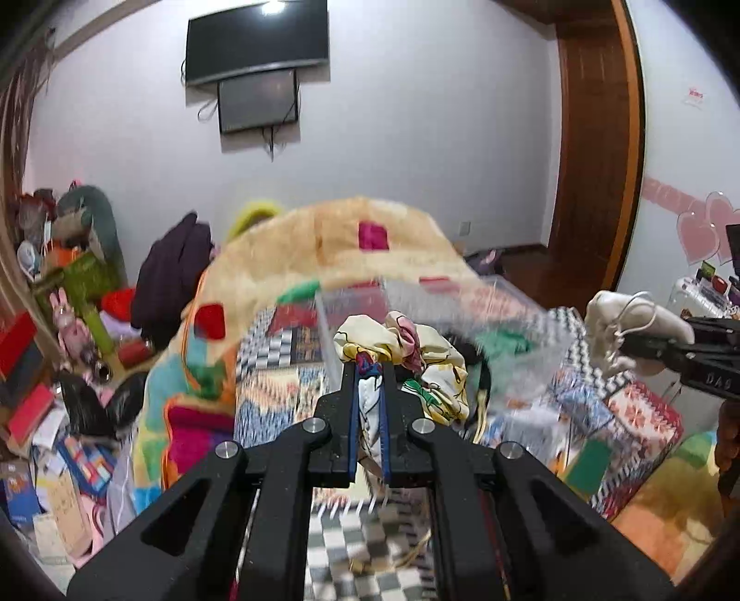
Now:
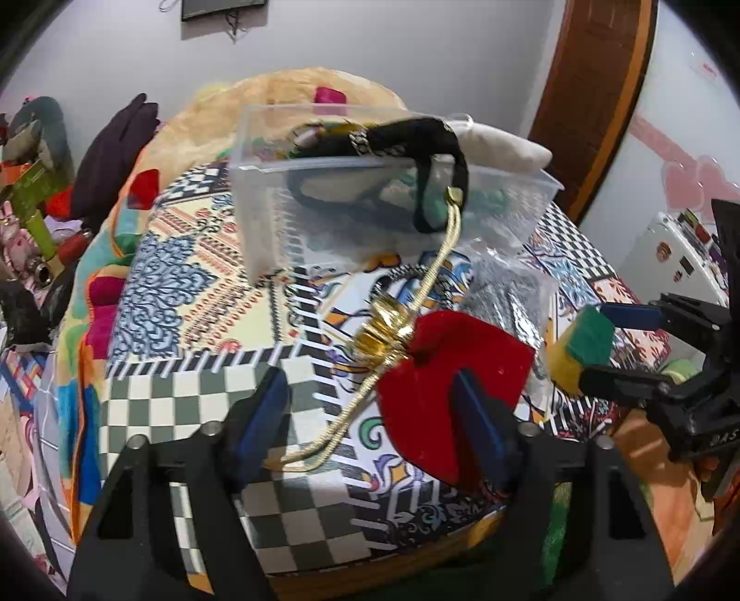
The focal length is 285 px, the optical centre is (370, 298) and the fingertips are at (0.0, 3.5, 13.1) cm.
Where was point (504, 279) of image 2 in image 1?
[524, 438]
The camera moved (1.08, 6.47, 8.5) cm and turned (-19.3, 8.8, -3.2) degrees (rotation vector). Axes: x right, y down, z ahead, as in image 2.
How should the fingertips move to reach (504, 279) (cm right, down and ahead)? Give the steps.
In image 1: (524, 438)
Lens distortion: too large to triangulate
Estimated depth: about 15.6 cm
Right of the camera: about 8.0 cm
Down from the camera: about -1.1 cm
From the fingertips = (right, down, depth) - fingertips = (8.0, -1.1, 15.6) - (0.0, 3.5, 13.1) = (8.0, -4.6, 2.5) cm
Between the fingers? no
